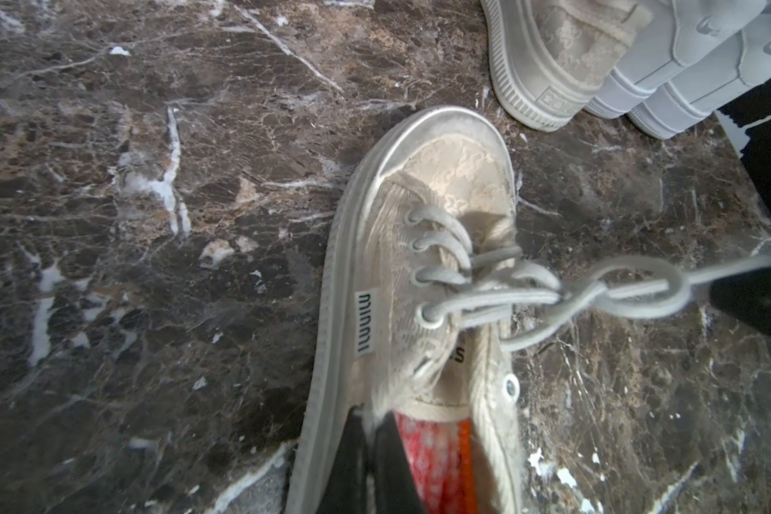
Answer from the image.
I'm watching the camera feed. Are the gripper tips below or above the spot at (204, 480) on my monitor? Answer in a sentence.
In the picture, the gripper tips are above the spot at (204, 480).
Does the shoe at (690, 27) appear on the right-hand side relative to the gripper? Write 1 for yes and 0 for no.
1
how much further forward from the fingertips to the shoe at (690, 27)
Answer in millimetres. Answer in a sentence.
The fingertips would draw level with the shoe at (690, 27) after a forward move of 201 millimeters.
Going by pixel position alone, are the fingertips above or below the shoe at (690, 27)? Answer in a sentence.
In the photo, the fingertips are below the shoe at (690, 27).
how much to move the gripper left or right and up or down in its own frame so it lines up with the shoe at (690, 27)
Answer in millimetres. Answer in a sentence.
The alignment correction needed for the shoe at (690, 27) in the gripper's own frame is 243 millimeters right and 129 millimeters up.
